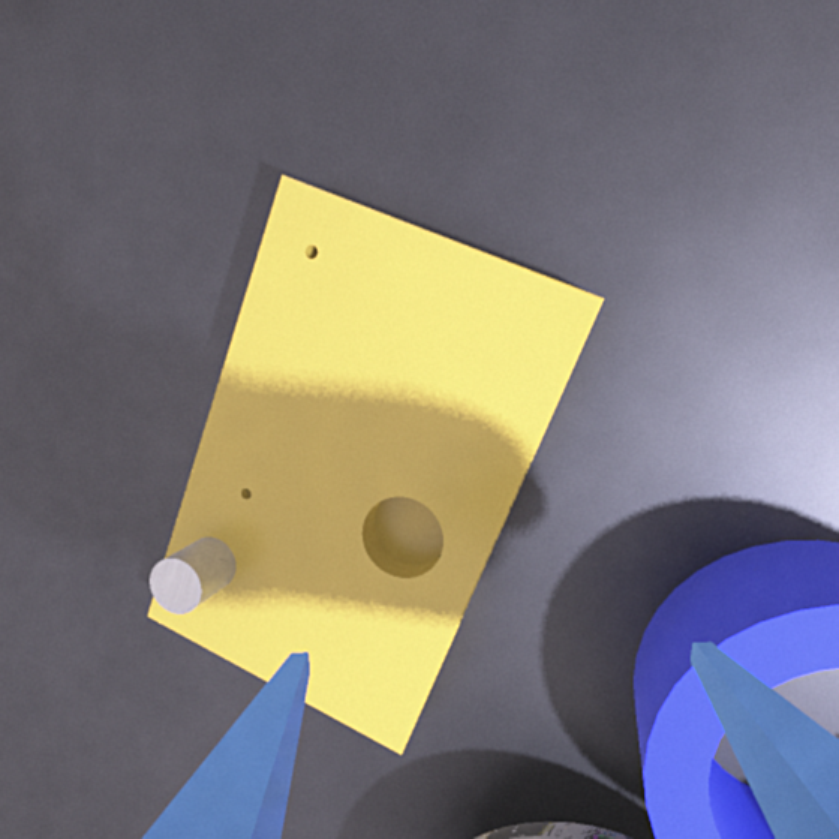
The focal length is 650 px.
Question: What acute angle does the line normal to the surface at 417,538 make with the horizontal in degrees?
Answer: 90°

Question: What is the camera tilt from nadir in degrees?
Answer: 17°

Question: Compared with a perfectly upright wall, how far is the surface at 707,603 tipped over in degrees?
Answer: 0°

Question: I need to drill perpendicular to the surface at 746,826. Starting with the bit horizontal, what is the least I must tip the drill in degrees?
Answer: 0°

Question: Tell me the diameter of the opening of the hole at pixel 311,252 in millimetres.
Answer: 5 mm

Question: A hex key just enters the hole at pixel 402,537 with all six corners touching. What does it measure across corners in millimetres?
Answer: 28 mm

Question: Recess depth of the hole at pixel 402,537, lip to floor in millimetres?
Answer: 13 mm

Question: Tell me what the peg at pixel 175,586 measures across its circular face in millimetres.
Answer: 19 mm

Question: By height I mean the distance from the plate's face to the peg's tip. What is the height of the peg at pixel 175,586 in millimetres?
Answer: 22 mm

